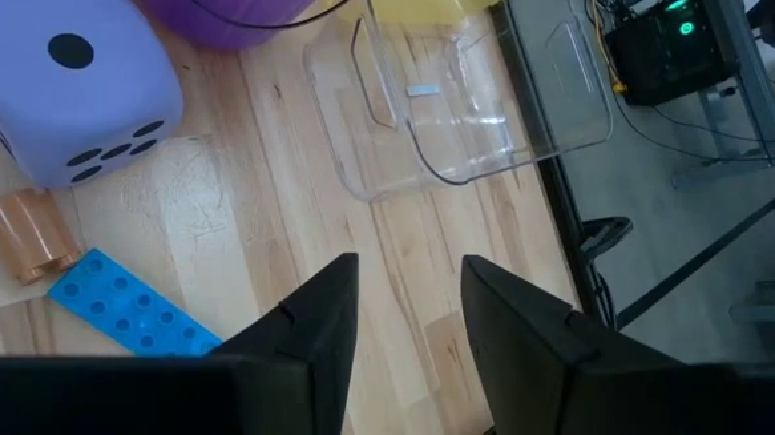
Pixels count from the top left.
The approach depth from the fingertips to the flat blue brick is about 112 millimeters.
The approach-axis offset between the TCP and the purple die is 99 millimeters.
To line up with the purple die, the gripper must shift left.
